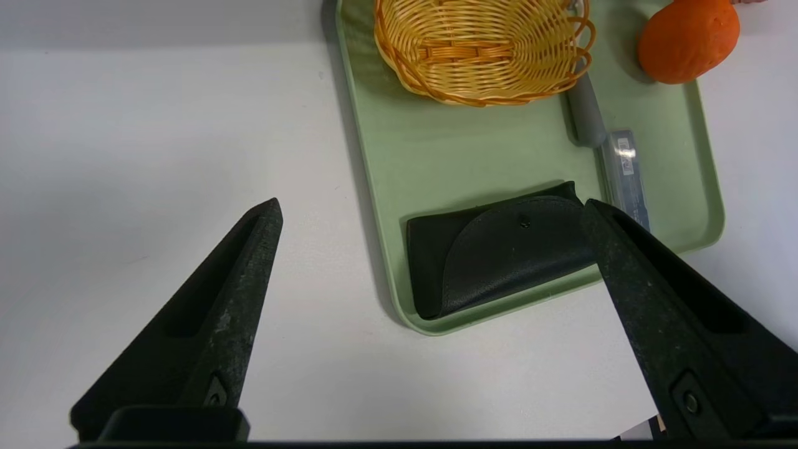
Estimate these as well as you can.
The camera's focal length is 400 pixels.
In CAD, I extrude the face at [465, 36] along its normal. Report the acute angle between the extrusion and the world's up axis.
11 degrees.
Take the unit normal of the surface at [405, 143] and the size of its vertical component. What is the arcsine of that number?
89 degrees.
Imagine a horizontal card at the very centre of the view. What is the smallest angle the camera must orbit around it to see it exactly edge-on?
69 degrees.
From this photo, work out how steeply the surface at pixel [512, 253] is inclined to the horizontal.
11 degrees.
